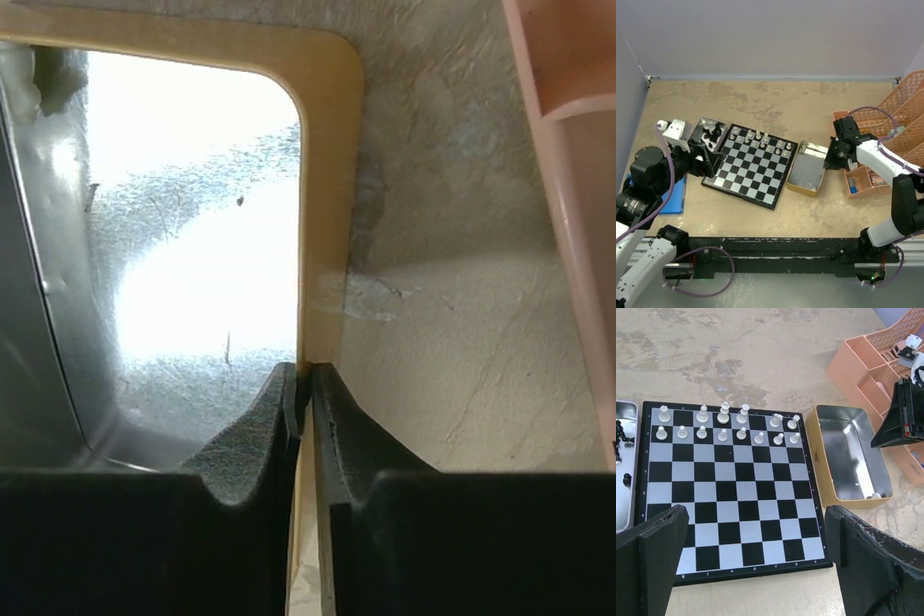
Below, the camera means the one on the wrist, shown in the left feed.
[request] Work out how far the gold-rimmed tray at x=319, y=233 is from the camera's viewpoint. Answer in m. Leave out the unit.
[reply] 0.128
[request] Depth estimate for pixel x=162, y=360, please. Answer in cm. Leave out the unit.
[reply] 20.2
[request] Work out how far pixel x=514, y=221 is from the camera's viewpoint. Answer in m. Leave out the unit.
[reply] 0.153
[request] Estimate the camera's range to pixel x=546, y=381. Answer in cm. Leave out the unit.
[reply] 17.7
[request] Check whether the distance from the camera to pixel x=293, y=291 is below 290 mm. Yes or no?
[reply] Yes.
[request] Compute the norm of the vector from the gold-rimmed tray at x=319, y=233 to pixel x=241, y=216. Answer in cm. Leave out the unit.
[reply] 4.5
